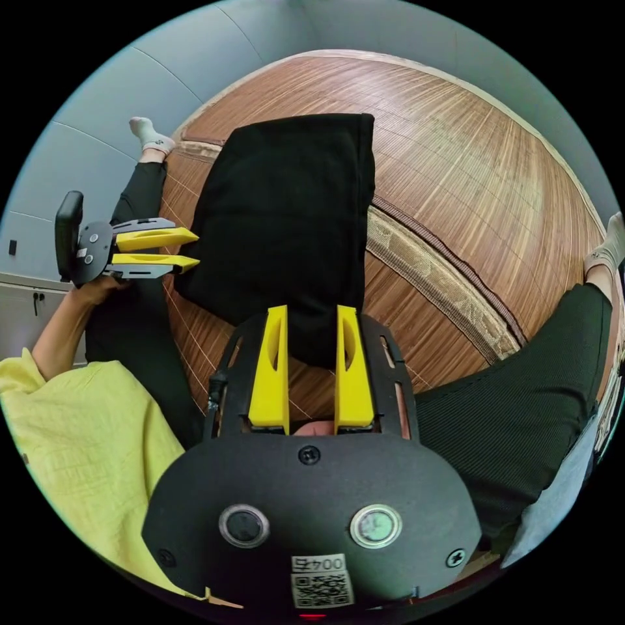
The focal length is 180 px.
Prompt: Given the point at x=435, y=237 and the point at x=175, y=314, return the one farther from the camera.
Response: The point at x=175, y=314 is the more distant one.

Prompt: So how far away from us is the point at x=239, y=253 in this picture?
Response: Its depth is about 18.2 cm.

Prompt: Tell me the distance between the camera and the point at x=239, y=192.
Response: The point at x=239, y=192 sits about 17.5 cm away.

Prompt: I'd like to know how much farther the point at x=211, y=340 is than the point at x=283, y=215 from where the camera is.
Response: Close to 6.0 cm.

